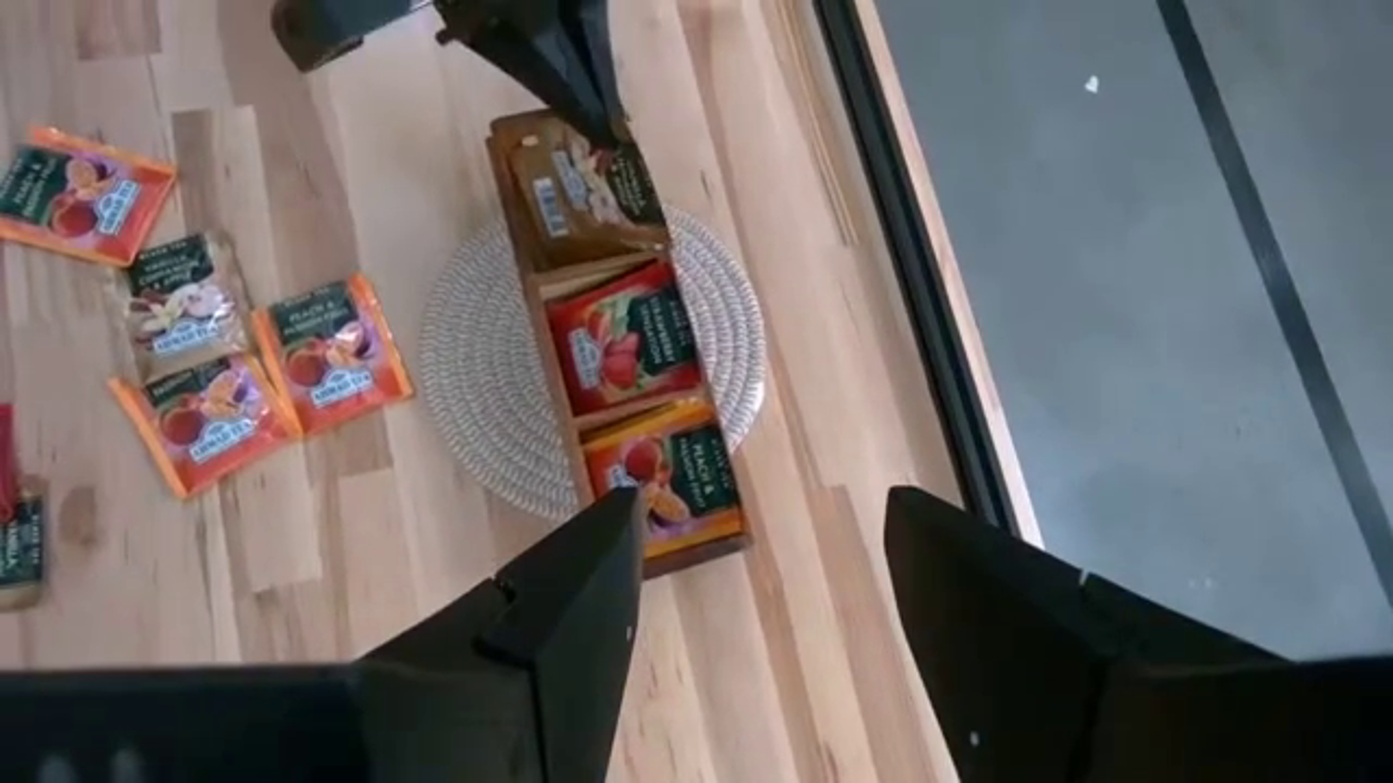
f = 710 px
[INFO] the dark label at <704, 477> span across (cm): 3.0
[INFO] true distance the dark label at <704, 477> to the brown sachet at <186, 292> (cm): 30.1
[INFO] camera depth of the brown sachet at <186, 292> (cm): 38.0
